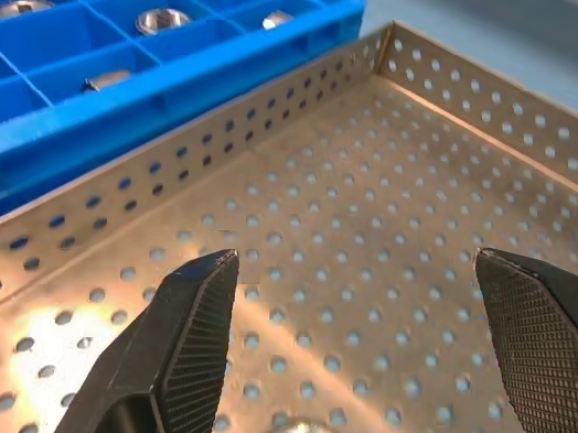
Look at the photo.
The z-distance from the camera to the spot at [371, 159] is twenty-six centimetres.
Comparing the spot at [376, 280] and the spot at [142, 365], the more distant object is the spot at [376, 280].
The depth of the spot at [405, 136] is twenty-eight centimetres.
In this image, the depth of the spot at [196, 298] is roughly seven centimetres.
The straight-line distance between the spot at [376, 280] and the spot at [142, 365] is sixteen centimetres.
From the look of it, the spot at [243, 50] is twenty-three centimetres from the camera.
The straight-line distance between the spot at [243, 50] and the spot at [196, 298] is eighteen centimetres.
The direct distance between the spot at [371, 159] and the spot at [204, 303] works out to twenty centimetres.
